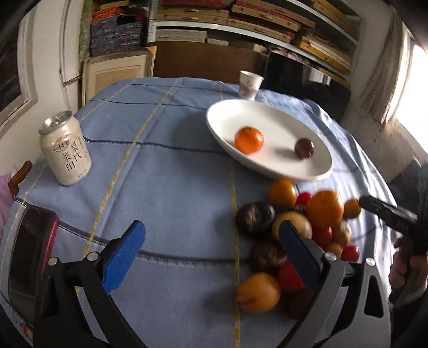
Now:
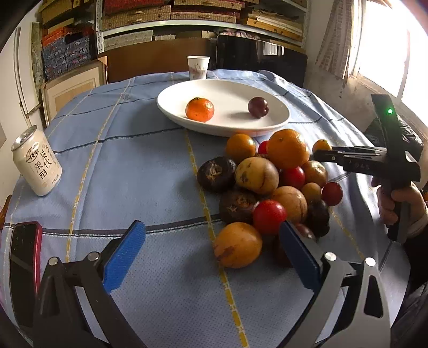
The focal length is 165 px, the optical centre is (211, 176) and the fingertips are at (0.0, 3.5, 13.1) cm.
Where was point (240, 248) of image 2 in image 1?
[261, 300]
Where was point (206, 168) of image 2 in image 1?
[247, 211]
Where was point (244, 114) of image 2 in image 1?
[289, 152]
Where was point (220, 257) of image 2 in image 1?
[240, 303]
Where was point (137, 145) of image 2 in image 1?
[177, 161]
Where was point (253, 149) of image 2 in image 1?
[294, 199]
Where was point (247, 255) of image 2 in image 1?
[265, 306]
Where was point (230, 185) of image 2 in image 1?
[265, 234]
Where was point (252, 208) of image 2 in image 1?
[281, 264]
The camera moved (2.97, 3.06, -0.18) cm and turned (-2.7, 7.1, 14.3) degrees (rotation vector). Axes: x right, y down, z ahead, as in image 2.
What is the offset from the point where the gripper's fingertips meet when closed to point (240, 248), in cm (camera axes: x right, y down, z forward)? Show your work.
Same point in image 1: (261, 300)
Lens distortion: too large to triangulate
Estimated depth: about 11.5 cm
Right of the camera: about 2.2 cm
Down from the camera: about 5.4 cm
Offset = (right, down, depth) - fingertips = (2.2, 5.4, 11.5) - (0.0, 3.5, 13.1) = (2.2, 1.9, -1.6) cm
Between the fingers? maybe
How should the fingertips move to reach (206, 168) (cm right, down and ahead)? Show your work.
Same point in image 1: (247, 211)
Lens distortion: small
Corrected for the turn = (247, 211) rotated by (2.7, -7.1, -14.3) degrees = (232, 195)
Parallax in y = 195 - 168 = 27 px
Pixels from centre = 195 - 176 = 19 px
Depth = (focal length * move down - pixels from centre * move ahead) / parallax = (165 * 3.06 - 19 * (-0.18)) / 27 = (504.9 - (-3.42)) / 27 = 508.32 / 27 = 18.8 cm
Right of the camera = (x - centre x) * depth / focal length = (206 - 211) * 18.8 / 165 = -0.6 cm
Down from the camera = (y - centre y) * depth / focal length = (168 - 176) * 18.8 / 165 = -0.9 cm
Offset = (right, down, depth) - fingertips = (-0.6, -0.9, 18.8) - (0.0, 3.5, 13.1) = (-0.6, -4.4, 5.7) cm
Between the fingers? no
